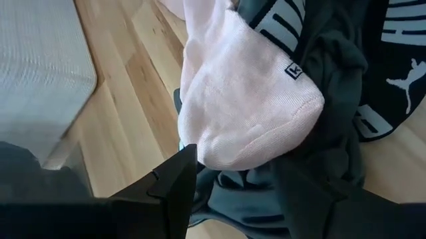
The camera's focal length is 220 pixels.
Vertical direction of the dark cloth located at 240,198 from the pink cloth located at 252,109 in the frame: down
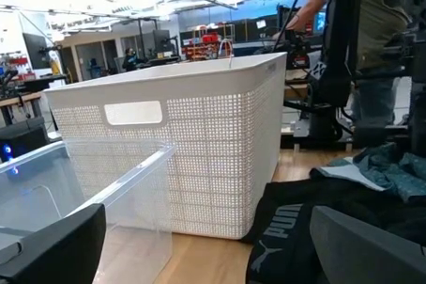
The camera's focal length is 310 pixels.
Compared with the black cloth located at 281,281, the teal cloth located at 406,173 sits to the right in the photo.
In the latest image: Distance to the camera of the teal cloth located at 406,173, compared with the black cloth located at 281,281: farther.
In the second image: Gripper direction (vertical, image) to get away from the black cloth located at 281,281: up.
